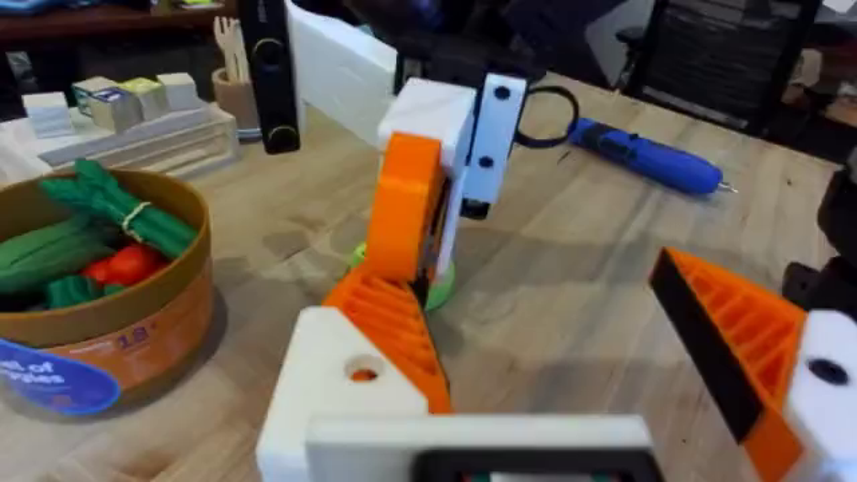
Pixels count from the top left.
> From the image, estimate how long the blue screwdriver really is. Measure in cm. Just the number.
19.8
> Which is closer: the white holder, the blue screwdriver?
white holder
